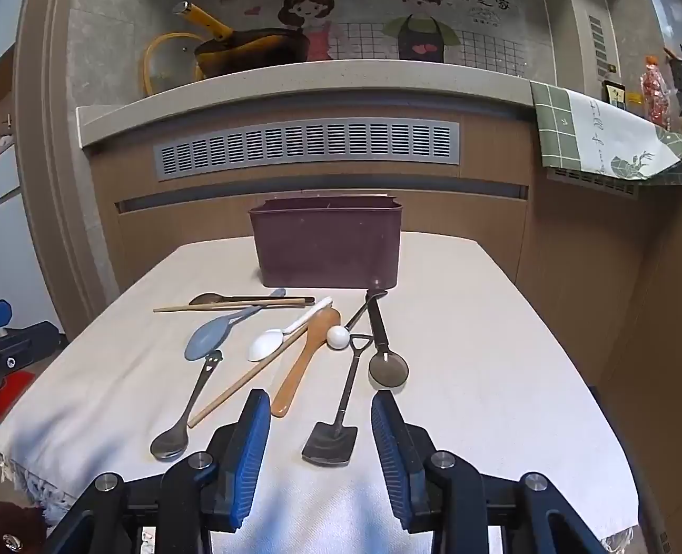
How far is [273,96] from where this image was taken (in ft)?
1.677

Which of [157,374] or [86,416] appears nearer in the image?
[86,416]

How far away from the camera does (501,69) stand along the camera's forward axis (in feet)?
2.938

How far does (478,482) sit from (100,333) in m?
0.435

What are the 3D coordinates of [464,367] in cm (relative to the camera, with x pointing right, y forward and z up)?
(11.2, 26.8, -7.8)

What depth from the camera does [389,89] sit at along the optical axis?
1.607 ft

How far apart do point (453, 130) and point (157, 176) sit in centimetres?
58.7

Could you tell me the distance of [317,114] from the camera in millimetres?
530

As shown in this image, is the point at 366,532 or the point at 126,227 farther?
the point at 126,227

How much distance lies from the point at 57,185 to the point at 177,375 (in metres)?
0.567

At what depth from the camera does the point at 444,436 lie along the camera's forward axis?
0.202m

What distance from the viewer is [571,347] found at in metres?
0.680

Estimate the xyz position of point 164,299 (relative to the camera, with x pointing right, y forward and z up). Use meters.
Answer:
(-0.246, 0.404, -0.027)

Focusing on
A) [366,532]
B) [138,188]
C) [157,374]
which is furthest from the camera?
[138,188]

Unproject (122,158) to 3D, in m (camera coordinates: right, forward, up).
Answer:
(-0.473, 0.565, 0.281)

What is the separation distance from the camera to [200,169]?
57.6 centimetres

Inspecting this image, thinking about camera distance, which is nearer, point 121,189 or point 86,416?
point 86,416

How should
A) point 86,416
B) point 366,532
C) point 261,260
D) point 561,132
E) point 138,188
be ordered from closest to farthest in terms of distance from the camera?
1. point 366,532
2. point 86,416
3. point 261,260
4. point 561,132
5. point 138,188

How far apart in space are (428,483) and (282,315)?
305 mm

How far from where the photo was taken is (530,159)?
52.4 cm

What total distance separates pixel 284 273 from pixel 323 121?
30.2 centimetres

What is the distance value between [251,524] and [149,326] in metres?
0.285

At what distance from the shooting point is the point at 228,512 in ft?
0.182
